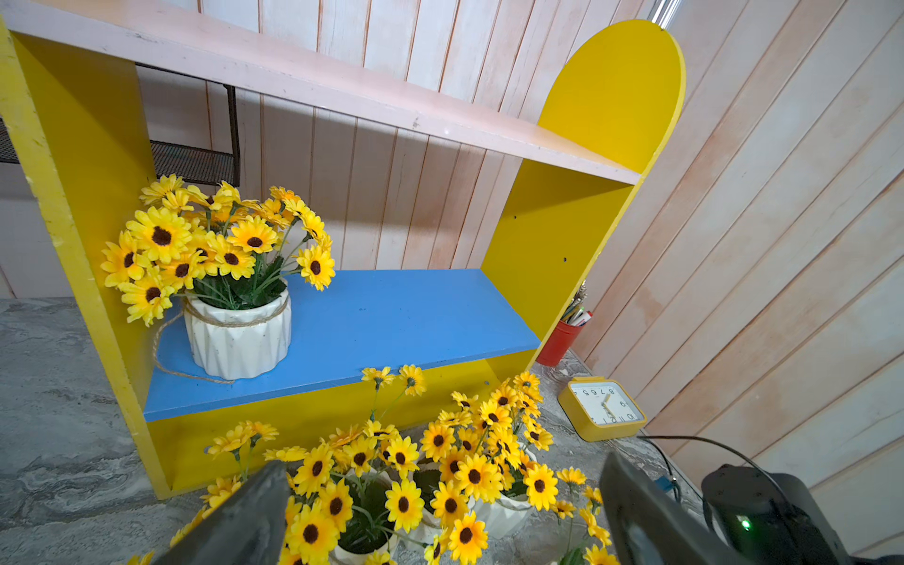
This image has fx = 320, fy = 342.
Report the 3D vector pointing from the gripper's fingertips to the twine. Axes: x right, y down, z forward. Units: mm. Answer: (-255, -2, 184)
